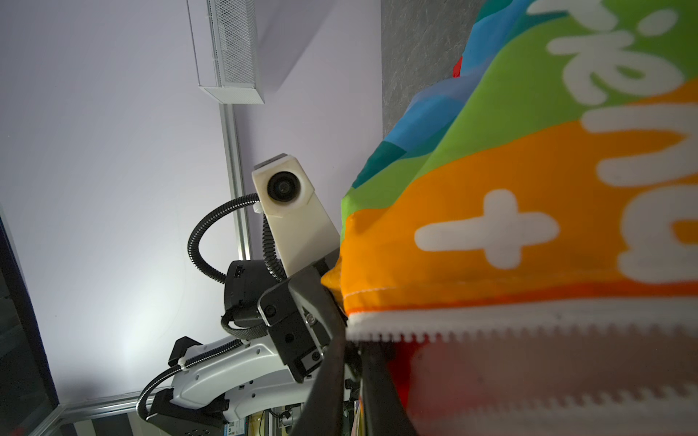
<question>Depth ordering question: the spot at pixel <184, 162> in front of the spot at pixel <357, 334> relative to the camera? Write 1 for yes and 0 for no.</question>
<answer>0</answer>
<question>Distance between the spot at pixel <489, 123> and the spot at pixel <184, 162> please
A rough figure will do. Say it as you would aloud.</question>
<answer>seventy-one centimetres</answer>
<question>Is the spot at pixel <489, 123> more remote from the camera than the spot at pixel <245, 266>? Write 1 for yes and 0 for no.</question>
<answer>0</answer>
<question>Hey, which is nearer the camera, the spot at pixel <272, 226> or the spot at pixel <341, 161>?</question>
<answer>the spot at pixel <272, 226></answer>
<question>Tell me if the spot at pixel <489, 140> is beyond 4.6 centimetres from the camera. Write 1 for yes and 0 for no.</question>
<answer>1</answer>
